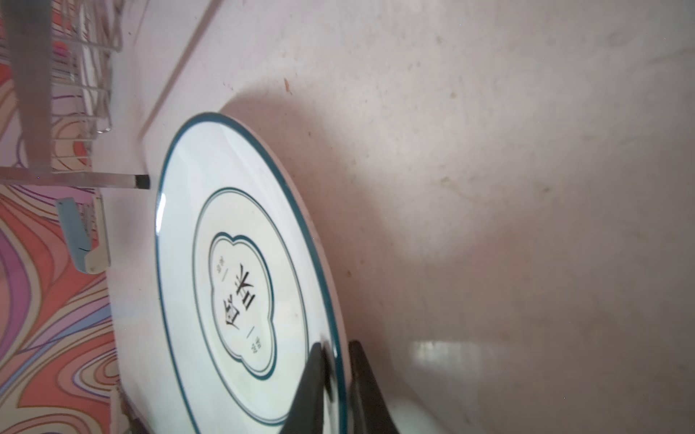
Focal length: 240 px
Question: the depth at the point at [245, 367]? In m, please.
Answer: About 0.152 meters.

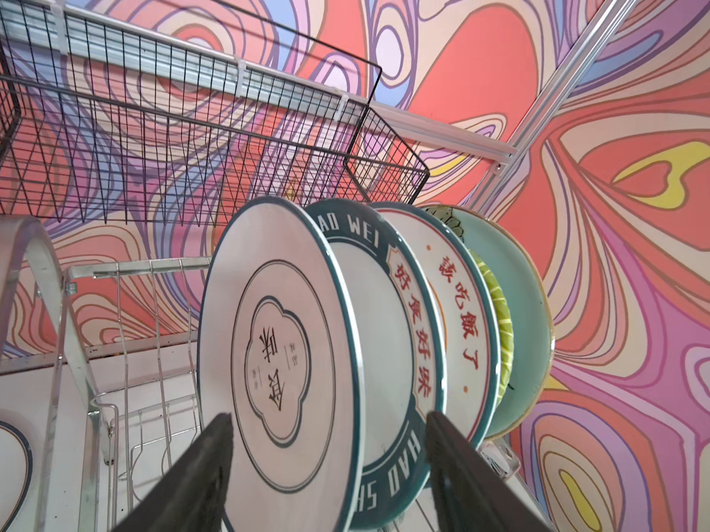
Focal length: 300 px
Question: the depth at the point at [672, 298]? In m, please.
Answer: About 0.506 meters.

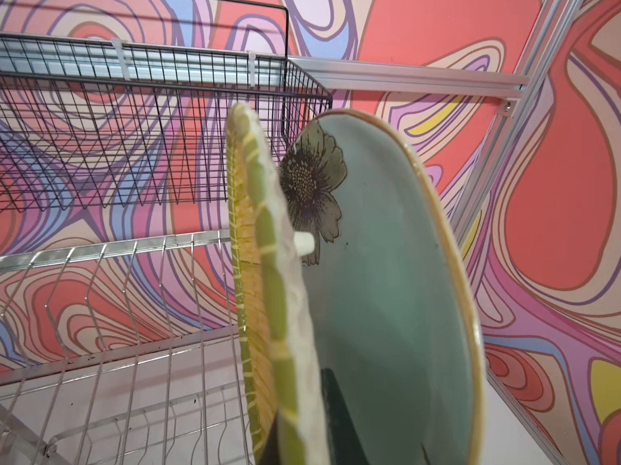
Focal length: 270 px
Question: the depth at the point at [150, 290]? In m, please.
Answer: About 0.484 meters.

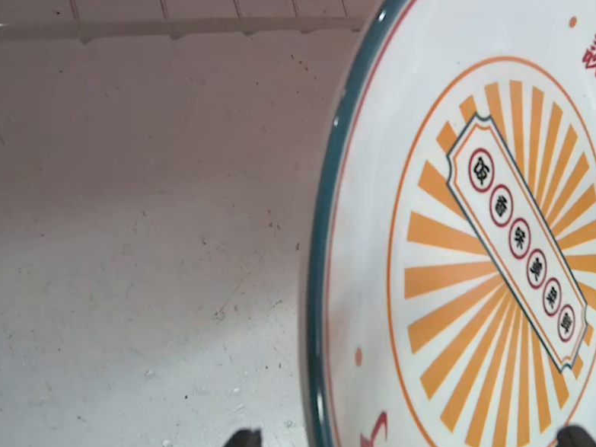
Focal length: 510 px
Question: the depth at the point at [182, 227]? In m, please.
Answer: About 0.273 meters.

